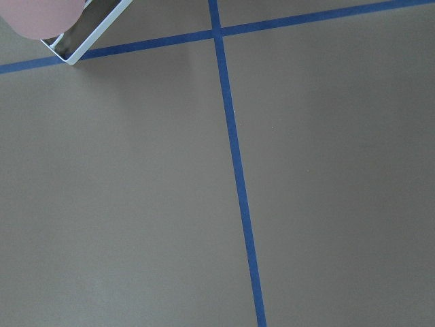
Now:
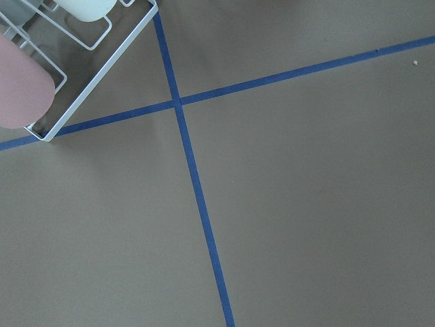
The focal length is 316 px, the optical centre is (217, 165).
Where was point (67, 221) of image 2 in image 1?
[88, 153]
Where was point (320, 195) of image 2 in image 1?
[366, 150]
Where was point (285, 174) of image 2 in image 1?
[330, 124]
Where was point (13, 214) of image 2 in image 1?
[31, 142]
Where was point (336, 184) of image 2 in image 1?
[385, 140]
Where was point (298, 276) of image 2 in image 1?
[331, 235]
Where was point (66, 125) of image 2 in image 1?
[92, 47]
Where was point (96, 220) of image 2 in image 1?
[120, 155]
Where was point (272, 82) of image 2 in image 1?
[327, 18]
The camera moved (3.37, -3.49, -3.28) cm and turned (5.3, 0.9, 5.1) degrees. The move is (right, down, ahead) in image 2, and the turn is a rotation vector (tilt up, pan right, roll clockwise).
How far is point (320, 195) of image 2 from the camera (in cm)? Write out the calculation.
Same point in image 1: (366, 150)
Lens distortion: small
Corrected for the turn = (366, 150) rotated by (-5.3, -0.9, -5.1) degrees = (359, 166)
Parallax in x = 359 - 320 = 39 px
Pixels from centre = 359 - 217 = 142 px
Depth = (focal length × move right - pixels from centre × move ahead) / parallax = (316 × 3.37 - 142 × (-3.28)) / 39 = (1064.92 - (-465.76)) / 39 = 1530.68 / 39 = 39.2 cm
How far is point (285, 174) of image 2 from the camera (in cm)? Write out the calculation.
Same point in image 1: (330, 124)
Lens distortion: small
Corrected for the turn = (330, 124) rotated by (-5.3, -0.9, -5.1) degrees = (321, 144)
Parallax in x = 321 - 285 = 36 px
Pixels from centre = 321 - 217 = 104 px
Depth = (focal length × move right - pixels from centre × move ahead) / parallax = (316 × 3.37 - 104 × (-3.28)) / 36 = (1064.92 - (-341.12)) / 36 = 1406.04 / 36 = 39.1 cm
